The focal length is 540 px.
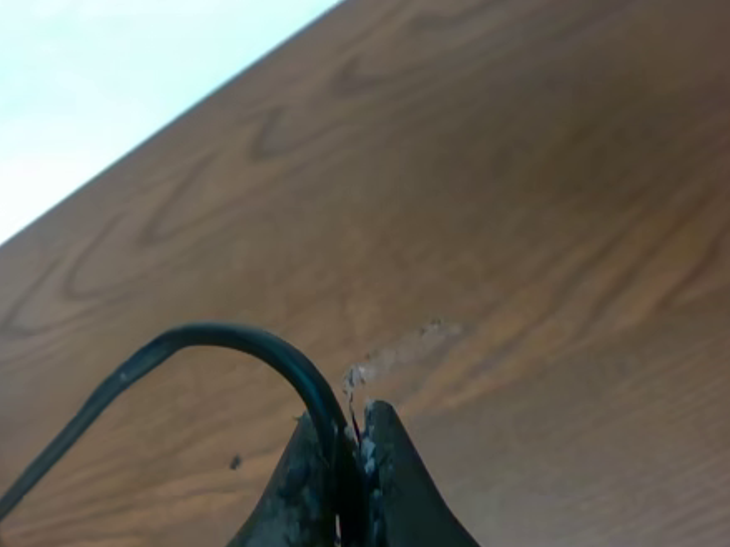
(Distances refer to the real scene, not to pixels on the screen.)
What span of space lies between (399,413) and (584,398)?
4.39 inches

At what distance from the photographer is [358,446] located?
0.257ft

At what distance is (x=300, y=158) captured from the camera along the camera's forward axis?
0.444m

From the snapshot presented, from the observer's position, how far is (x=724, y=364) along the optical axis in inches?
11.59

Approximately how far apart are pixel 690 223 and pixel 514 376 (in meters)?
0.134

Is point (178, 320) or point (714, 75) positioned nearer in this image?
point (714, 75)

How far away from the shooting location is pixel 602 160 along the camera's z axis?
34.7 centimetres

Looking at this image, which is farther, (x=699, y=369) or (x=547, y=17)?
(x=547, y=17)

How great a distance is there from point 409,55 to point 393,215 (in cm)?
13.6

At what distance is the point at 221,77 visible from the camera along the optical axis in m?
0.498

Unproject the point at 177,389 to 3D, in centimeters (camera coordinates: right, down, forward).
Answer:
(-15.2, 9.4, 43.1)

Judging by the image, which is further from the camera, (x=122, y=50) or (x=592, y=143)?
(x=122, y=50)

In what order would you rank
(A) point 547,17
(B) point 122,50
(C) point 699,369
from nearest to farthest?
(C) point 699,369
(A) point 547,17
(B) point 122,50

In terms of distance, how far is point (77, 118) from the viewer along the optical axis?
0.477 metres

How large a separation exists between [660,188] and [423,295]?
158mm

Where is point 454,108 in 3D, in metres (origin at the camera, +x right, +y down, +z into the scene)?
(0.066, -0.122, 0.399)

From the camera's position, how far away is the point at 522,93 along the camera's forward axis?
1.250 ft

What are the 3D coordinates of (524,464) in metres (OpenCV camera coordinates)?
(0.092, 0.110, 0.319)

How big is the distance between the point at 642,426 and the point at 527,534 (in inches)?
3.43

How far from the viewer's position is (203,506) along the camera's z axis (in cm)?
39.3

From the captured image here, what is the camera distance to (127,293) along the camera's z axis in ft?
1.579

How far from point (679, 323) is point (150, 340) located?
1.275 feet

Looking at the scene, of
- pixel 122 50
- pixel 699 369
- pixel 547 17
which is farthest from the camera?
pixel 122 50
